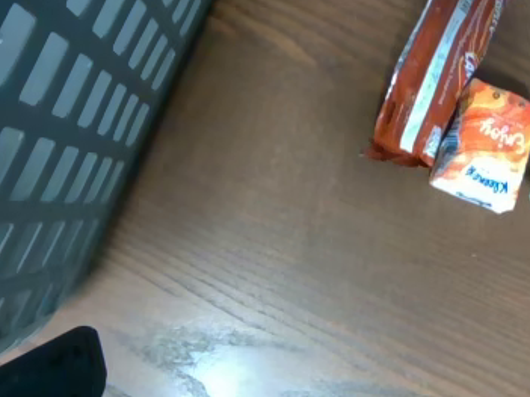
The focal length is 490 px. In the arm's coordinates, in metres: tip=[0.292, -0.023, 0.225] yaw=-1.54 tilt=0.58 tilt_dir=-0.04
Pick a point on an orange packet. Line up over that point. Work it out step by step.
Orange packet: pixel (488, 142)
Where the gripper would land: (316, 275)
Gap right in the picture ≈ 0.105 m
Gap up in the picture ≈ 0.085 m
Picture right, in the arm's axes = (cos(yaw), sin(yaw)) = (cos(-1.54), sin(-1.54)) = (0.031, -1.000)
Picture up, in the arm's axes = (-sin(yaw), cos(yaw)) = (1.000, 0.031)
Move = gap right * picture right + gap up * picture up = 0.105 * (0.031, -1.000) + 0.085 * (1.000, 0.031) = (0.088, -0.102) m
New position = tip + move = (0.292, -0.023) + (0.088, -0.102) = (0.380, -0.125) m
Distance to move = sqrt(0.088^2 + (-0.102)^2) = 0.135 m
Lined up before the move (within 0.02 m)? 0.135 >= 0.02, so no
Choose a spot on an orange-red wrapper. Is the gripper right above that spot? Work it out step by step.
Orange-red wrapper: pixel (444, 52)
Where the gripper would land: (316, 275)
Gap right in the picture ≈ 0.077 m
Gap up in the picture ≈ 0.144 m
Picture right, in the arm's axes = (cos(yaw), sin(yaw)) = (cos(-1.54), sin(-1.54)) = (0.031, -1.000)
Picture up, in the arm's axes = (-sin(yaw), cos(yaw)) = (1.000, 0.031)
Move = gap right * picture right + gap up * picture up = 0.077 * (0.031, -1.000) + 0.144 * (1.000, 0.031) = (0.146, -0.073) m
New position = tip + move = (0.292, -0.023) + (0.146, -0.073) = (0.438, -0.096) m
Distance to move = sqrt(0.146^2 + (-0.073)^2) = 0.163 m
Lined up (within 0.02 m)? 0.163 >= 0.02, so no
